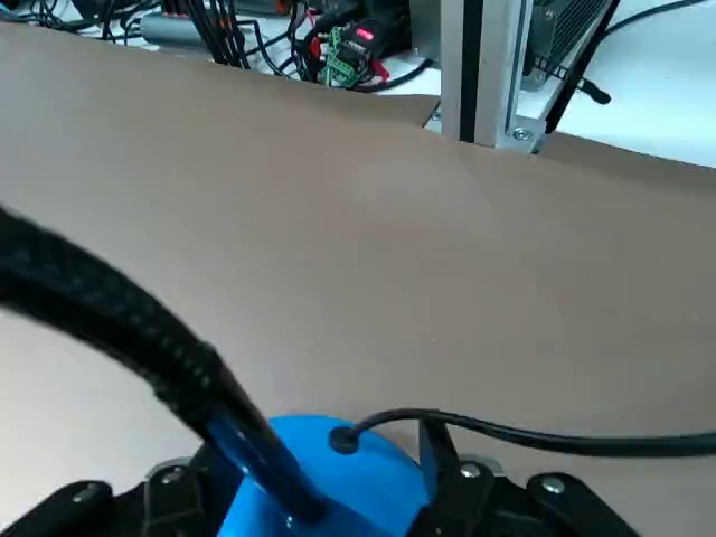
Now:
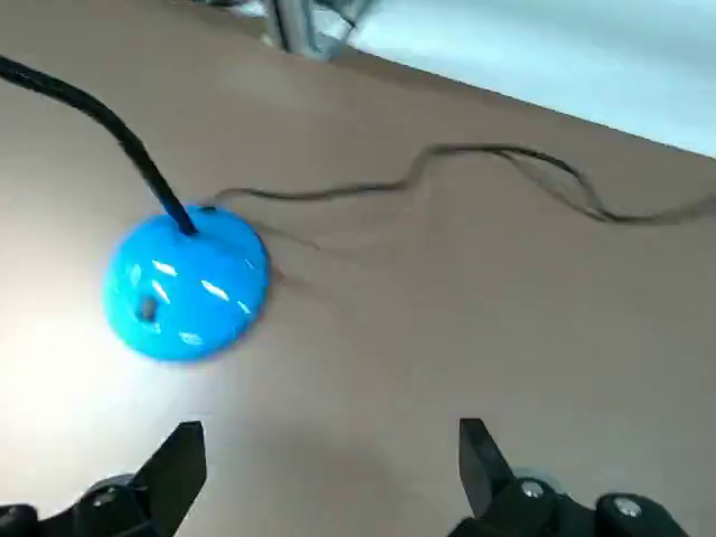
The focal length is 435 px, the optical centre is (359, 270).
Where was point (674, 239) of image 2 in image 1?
out of view
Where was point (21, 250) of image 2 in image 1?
out of view
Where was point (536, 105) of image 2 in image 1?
out of view
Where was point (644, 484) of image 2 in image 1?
out of view
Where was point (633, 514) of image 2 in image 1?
on the gripper
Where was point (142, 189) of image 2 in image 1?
hidden
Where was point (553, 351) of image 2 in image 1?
out of view
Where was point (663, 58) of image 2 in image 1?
out of view
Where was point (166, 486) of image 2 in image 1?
on the gripper
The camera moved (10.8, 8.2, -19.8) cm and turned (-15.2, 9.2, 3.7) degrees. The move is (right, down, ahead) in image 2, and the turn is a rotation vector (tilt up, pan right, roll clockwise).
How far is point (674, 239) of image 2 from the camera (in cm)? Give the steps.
In image 1: out of view, so can't triangulate
Depth ~ 37.1 cm
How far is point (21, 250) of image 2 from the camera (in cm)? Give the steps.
In image 1: out of view, so can't triangulate
Depth ~ 39.9 cm
